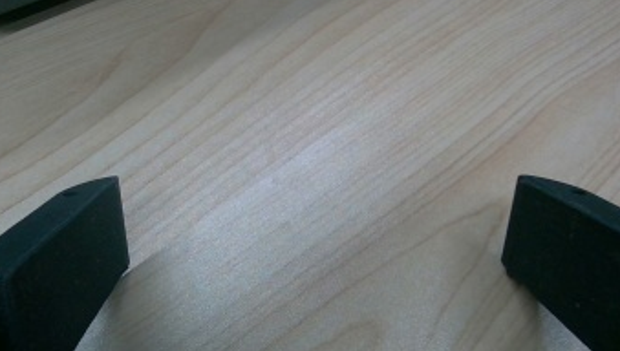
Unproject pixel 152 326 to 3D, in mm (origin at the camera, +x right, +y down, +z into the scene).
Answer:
(-33, 31, 81)

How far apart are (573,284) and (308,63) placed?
9.3 cm

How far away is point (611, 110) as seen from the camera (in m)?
0.12

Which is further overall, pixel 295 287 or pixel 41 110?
pixel 41 110

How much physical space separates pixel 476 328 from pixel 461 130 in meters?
0.06

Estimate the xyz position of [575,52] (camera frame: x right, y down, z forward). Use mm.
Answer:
(89, -42, 139)

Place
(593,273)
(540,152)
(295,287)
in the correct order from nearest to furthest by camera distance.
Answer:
(593,273) → (295,287) → (540,152)

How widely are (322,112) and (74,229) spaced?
75 millimetres

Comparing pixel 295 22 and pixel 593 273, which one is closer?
pixel 593 273

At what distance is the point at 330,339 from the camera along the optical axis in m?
0.08

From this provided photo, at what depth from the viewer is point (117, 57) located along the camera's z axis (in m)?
0.13

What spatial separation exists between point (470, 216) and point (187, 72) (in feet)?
0.31

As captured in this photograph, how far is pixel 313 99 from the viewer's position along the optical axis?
0.12 meters

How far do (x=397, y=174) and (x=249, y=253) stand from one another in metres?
0.04

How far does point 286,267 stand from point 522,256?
0.156 ft

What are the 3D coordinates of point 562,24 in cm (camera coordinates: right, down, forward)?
(9.1, -5.5, 14.8)

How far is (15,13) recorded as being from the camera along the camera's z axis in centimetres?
14.2

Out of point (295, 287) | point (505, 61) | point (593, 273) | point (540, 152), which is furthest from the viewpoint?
point (505, 61)

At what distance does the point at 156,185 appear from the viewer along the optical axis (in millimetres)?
101

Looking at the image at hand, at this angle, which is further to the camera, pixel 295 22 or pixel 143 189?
pixel 295 22

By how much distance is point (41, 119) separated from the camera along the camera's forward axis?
11.3cm

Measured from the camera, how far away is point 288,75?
4.98 inches

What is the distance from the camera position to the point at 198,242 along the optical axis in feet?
0.30
